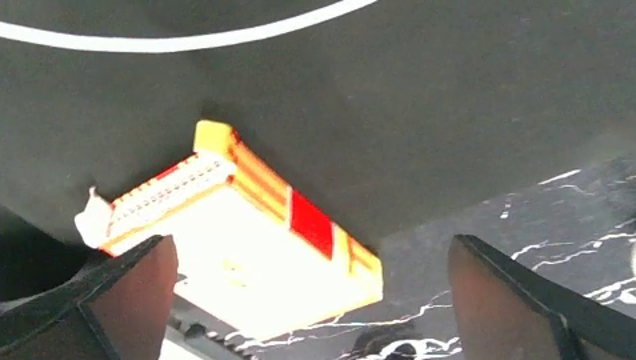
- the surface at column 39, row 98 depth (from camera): 7.3 inches
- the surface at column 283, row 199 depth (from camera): 8.1 inches
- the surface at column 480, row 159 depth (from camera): 7.9 inches
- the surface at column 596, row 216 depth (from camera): 8.8 inches
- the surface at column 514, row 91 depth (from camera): 7.0 inches
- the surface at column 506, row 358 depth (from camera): 3.9 inches
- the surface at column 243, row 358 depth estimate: 13.2 inches
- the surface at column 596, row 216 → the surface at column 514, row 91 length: 3.0 inches
